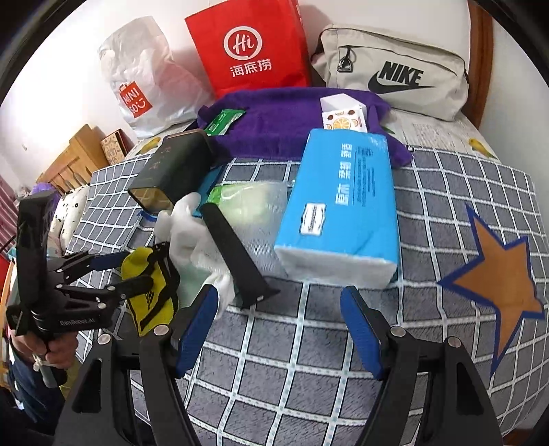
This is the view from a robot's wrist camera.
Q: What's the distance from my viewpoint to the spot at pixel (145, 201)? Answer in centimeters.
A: Around 24.7cm.
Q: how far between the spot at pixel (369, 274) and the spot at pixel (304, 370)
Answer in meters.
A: The distance is about 0.091m.
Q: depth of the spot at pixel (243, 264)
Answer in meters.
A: Approximately 0.167m.
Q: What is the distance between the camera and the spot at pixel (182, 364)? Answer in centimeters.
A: The depth is 6.2cm.
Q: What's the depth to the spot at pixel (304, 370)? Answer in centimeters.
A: Roughly 14.1cm.
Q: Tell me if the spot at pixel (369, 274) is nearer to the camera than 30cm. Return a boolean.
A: true
